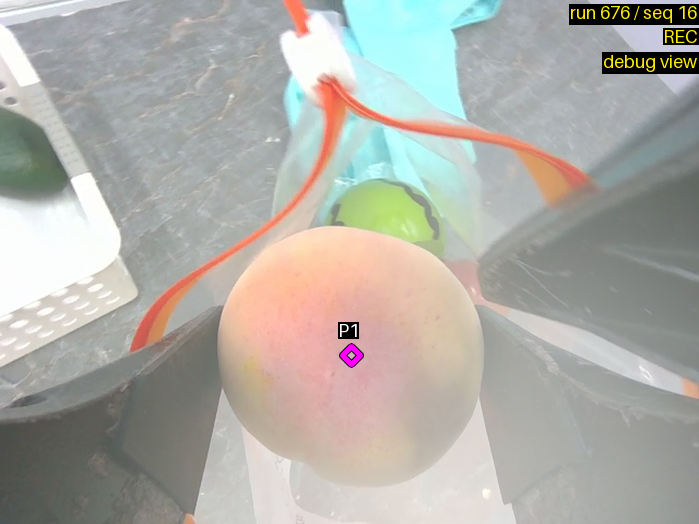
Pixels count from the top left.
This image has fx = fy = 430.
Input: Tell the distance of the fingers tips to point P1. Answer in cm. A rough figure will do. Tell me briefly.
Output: Straight-line range from the fingertips to point P1: 5 cm.
